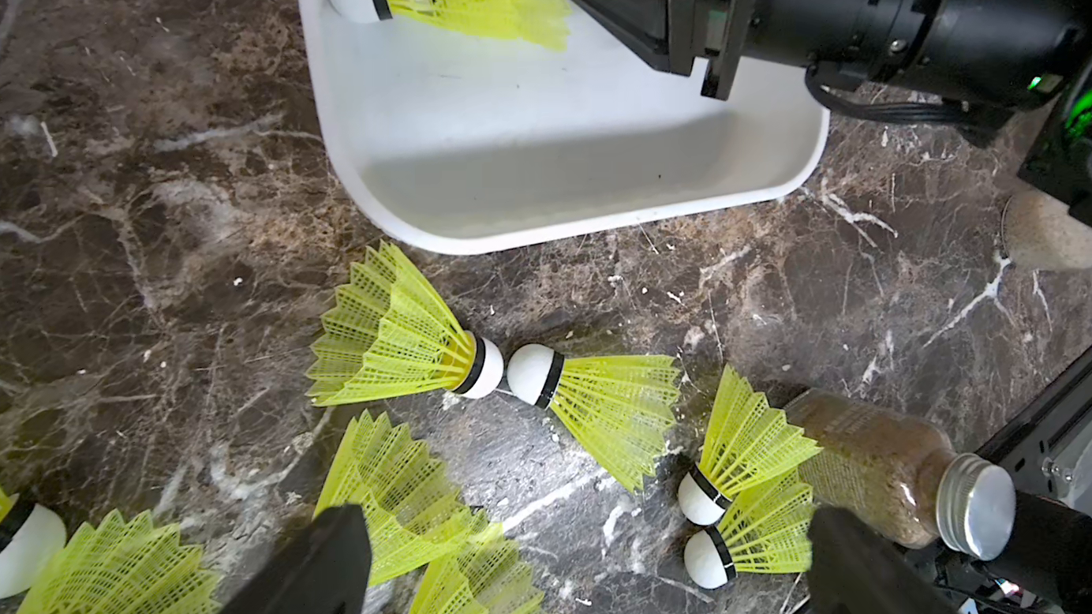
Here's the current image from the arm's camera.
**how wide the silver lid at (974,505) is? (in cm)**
Just about 3.9 centimetres.

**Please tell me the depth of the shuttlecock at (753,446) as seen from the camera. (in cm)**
Estimated at 28.1 centimetres.

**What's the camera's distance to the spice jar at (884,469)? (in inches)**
10.8 inches or so.

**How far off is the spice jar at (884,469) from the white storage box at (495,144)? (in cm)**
About 25.5 centimetres, straight-line.

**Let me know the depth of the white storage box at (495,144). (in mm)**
Somewhere near 269 millimetres.

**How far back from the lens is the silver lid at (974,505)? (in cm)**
Estimated at 24.6 centimetres.

